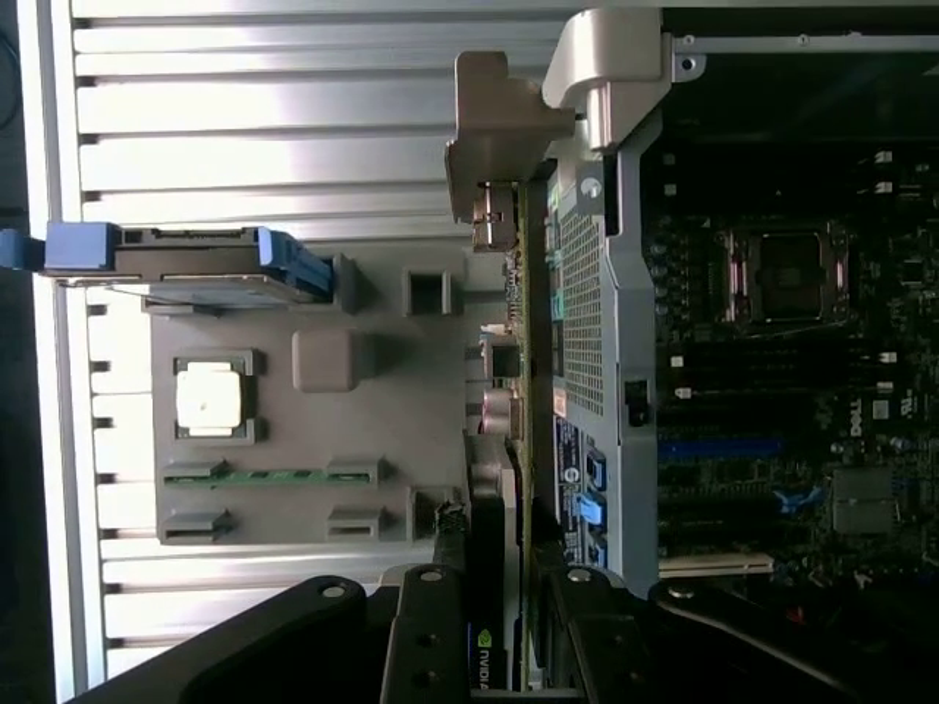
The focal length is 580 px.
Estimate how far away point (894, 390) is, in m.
0.40
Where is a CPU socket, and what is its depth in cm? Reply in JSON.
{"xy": [787, 279], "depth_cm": 39.6}
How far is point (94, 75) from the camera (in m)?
0.41
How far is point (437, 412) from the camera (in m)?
0.41
